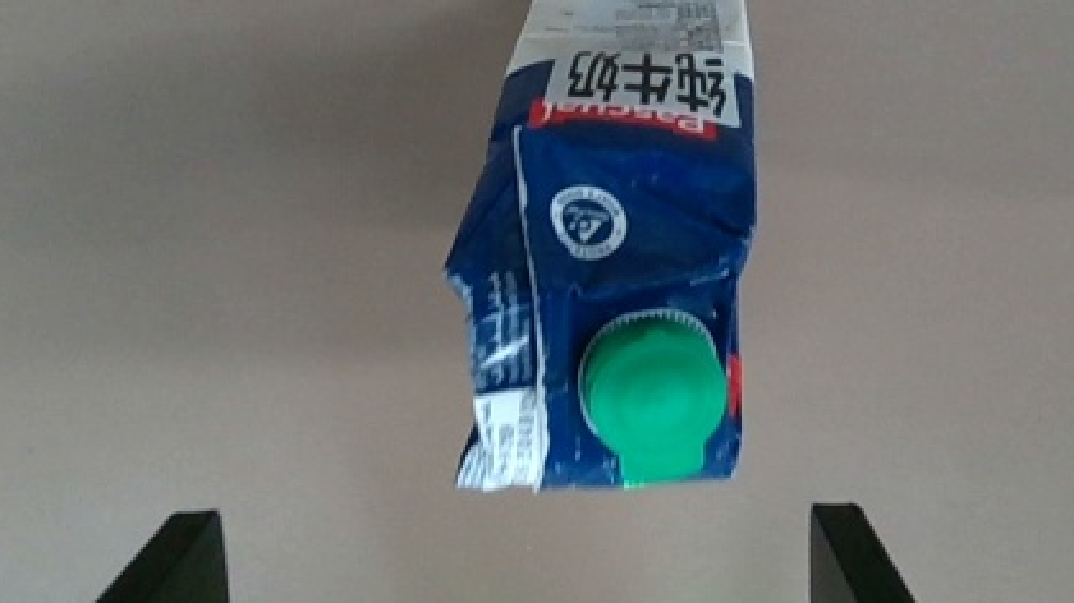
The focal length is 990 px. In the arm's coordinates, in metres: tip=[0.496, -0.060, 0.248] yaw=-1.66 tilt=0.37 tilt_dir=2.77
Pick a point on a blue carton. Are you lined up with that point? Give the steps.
Blue carton: pixel (597, 254)
Spot straight below the gripper: (556, 332)
Offset right in the image ≈ 0.008 m
Offset up in the image ≈ 0.012 m
Image right, in the arm's axes = (cos(yaw), sin(yaw)) = (cos(-1.66), sin(-1.66)) = (-0.089, -0.996)
Image up, in the arm's axes = (-sin(yaw), cos(yaw)) = (0.996, -0.089)
Move = offset right * image right + offset up * image up = 0.008 * (-0.089, -0.996) + 0.012 * (0.996, -0.089) = (0.011, -0.009) m
Goal = tip + move = (0.496, -0.060) + (0.011, -0.009) = (0.507, -0.069) m
Distance to move = sqrt(0.011^2 + (-0.009)^2) = 0.014 m
Lined up (within 0.02 m)? 0.014 < 0.02, so yes
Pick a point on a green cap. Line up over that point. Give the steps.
Green cap: pixel (648, 374)
Spot straight below the gripper: (556, 332)
Offset right in the image ≈ 0.020 m
Offset up in the image ≈ -0.009 m
Image right, in the arm's axes = (cos(yaw), sin(yaw)) = (cos(-1.66), sin(-1.66)) = (-0.089, -0.996)
Image up, in the arm's axes = (-sin(yaw), cos(yaw)) = (0.996, -0.089)
Move = offset right * image right + offset up * image up = 0.020 * (-0.089, -0.996) + (-0.009) * (0.996, -0.089) = (-0.011, -0.019) m
Goal = tip + move = (0.496, -0.060) + (-0.011, -0.019) = (0.485, -0.079) m
Distance to move = sqrt((-0.011)^2 + (-0.019)^2) = 0.022 m
Already lined up (within 0.02 m)? 0.022 >= 0.02, so no
